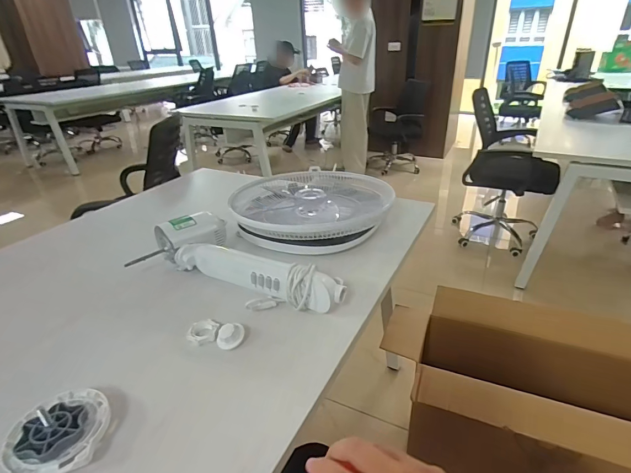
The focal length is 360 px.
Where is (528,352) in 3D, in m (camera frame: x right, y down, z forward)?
(0.661, 0.362, 1.086)

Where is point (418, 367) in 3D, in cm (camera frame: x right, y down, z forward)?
(26.7, 34.0, 91.4)

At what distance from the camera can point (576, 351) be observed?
1.010m

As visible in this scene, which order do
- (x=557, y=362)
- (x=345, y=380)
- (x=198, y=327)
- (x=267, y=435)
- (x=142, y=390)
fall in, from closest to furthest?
(x=267, y=435)
(x=142, y=390)
(x=198, y=327)
(x=557, y=362)
(x=345, y=380)

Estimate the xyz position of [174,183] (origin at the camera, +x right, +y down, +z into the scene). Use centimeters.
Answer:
(-64.1, -23.9, 167.9)

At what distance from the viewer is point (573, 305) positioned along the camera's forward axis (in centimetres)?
205.1

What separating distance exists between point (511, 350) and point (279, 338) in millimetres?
835

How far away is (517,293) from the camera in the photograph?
2.055 meters

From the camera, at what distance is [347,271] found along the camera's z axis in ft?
2.808

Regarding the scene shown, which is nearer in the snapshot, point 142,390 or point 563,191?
point 142,390

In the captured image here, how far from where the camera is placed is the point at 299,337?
2.178 feet

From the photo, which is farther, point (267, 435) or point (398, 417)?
point (398, 417)

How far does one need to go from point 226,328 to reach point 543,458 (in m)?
0.835

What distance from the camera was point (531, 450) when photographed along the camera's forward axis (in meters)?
0.865

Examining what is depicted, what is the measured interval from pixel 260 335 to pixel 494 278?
2.176 metres

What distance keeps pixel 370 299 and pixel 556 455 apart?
630 mm

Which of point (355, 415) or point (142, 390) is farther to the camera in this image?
point (355, 415)

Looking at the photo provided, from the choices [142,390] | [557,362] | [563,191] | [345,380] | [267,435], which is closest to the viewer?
[267,435]

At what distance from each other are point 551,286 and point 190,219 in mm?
2366

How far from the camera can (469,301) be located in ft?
3.783

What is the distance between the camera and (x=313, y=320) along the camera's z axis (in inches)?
27.41

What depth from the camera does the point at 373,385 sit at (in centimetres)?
148.1

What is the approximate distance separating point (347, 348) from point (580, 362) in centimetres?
81.0
